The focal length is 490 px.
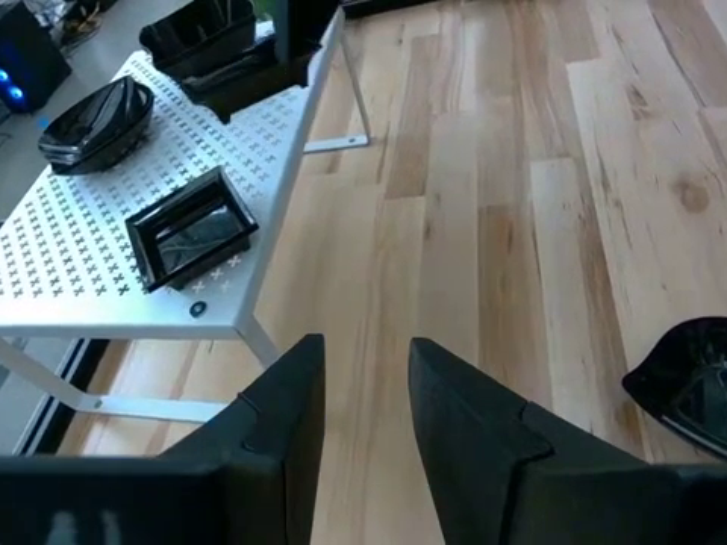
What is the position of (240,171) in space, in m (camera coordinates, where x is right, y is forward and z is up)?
(-0.077, 0.302, 0.063)

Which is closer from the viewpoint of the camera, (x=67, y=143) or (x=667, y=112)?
(x=67, y=143)

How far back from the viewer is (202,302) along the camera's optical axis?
0.240m

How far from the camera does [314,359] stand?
0.090 m

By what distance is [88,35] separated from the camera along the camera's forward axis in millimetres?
3676

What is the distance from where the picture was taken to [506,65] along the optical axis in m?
0.540

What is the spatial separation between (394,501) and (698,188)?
0.318 meters

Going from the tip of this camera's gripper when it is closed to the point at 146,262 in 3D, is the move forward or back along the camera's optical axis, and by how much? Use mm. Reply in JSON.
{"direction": "forward", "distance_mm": 143}

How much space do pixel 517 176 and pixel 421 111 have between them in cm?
14.7

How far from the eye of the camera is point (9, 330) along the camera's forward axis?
10.58 inches

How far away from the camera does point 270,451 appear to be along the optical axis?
5.8cm

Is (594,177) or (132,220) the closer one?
(132,220)

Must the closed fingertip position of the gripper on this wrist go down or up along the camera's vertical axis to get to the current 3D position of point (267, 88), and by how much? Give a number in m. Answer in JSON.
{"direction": "up", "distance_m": 0.116}

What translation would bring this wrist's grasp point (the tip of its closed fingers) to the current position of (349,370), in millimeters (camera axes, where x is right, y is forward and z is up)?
(-14, 245, -51)

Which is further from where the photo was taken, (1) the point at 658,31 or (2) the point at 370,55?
(2) the point at 370,55

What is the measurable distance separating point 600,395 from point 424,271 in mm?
151

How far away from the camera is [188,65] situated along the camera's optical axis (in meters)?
0.359

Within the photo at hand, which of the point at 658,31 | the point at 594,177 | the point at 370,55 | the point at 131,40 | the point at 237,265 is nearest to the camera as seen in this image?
the point at 237,265

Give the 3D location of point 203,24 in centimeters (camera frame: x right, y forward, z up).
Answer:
(-13.0, 39.0, 20.1)

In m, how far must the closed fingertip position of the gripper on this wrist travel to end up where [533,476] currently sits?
0.055

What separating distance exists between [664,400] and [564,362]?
5.8cm

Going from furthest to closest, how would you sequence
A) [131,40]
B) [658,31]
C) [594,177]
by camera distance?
1. [131,40]
2. [658,31]
3. [594,177]

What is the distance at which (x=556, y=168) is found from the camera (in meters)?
0.428

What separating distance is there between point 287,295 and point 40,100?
355.7cm

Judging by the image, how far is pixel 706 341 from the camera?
0.958ft

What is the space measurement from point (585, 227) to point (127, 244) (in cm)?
32.5

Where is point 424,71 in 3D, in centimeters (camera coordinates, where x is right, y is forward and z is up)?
(7.0, 57.3, 23.2)
